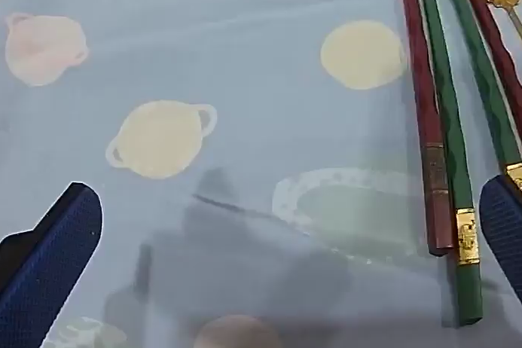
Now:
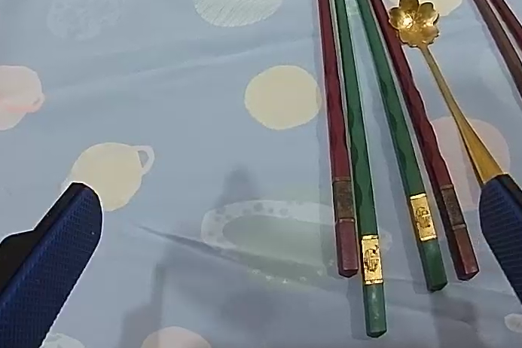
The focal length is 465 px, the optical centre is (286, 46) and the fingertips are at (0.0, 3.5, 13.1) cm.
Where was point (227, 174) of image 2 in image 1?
[300, 139]
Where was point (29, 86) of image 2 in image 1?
[72, 38]
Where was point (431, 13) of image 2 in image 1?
out of view
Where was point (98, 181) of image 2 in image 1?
[146, 147]
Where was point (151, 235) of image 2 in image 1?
[211, 207]
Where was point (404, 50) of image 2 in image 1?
[490, 10]
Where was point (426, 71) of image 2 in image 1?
[514, 33]
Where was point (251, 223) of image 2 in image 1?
[329, 194]
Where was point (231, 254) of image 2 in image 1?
[307, 230]
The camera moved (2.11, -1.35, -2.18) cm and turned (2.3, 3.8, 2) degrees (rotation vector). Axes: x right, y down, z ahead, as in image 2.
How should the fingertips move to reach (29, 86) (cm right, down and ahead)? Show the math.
Same point in image 1: (72, 38)
Lens distortion: too large to triangulate
Depth by eye ~ 22.2 cm
Right of the camera ~ -13.8 cm
Down from the camera ~ 2.1 cm
From the fingertips = (right, down, depth) - fingertips = (-13.8, 2.1, 22.2) - (0.0, 3.5, 13.1) = (-13.8, -1.4, 9.1) cm
Between the fingers? no
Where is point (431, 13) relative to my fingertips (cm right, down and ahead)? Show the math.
Same point in image 1: out of view, so can't triangulate
Depth by eye ~ 23.5 cm
Right of the camera ~ 7.6 cm
Down from the camera ~ -1.7 cm
From the fingertips = (right, down, depth) - fingertips = (7.6, -1.7, 23.5) - (0.0, 3.5, 13.1) = (7.6, -5.2, 10.4) cm
Between the fingers? no
